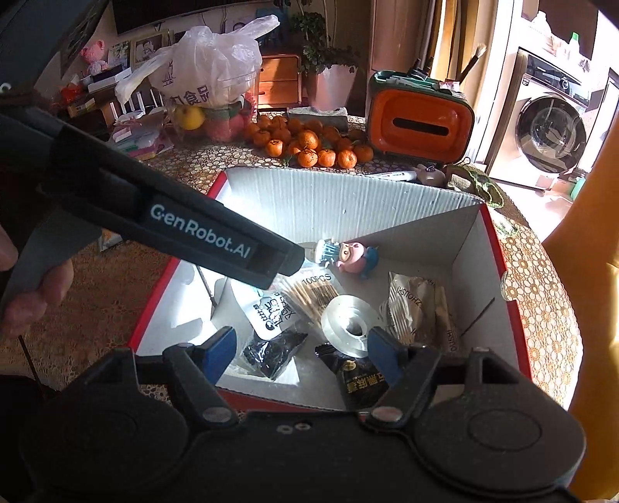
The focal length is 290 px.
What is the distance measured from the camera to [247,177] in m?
0.283

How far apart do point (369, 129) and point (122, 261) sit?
43.8 centimetres

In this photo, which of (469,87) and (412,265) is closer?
(412,265)

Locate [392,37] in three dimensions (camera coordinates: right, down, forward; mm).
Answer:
(449, -1154, 1081)

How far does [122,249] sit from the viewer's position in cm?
35.9

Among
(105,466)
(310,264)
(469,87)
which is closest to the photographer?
(105,466)

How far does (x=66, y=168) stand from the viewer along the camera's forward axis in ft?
0.163

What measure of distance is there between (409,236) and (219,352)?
0.253m

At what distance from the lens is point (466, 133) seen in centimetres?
40.2

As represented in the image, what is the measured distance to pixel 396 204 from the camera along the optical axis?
27.8cm

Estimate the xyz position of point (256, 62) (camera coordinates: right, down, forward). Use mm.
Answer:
(-91, -382, 445)

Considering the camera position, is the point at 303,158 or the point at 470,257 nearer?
the point at 470,257

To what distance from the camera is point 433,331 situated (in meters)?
0.252

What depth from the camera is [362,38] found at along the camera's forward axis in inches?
49.17

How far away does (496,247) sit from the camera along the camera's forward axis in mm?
212

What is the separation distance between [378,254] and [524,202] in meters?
1.637

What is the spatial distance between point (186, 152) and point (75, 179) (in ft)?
1.803

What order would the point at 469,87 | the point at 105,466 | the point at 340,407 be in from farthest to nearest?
1. the point at 469,87
2. the point at 340,407
3. the point at 105,466

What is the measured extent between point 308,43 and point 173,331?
5.459 feet

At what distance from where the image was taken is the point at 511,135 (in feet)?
3.715

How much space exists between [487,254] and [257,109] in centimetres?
51.3

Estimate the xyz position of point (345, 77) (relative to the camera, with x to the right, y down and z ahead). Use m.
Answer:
(0.229, -1.040, 1.349)
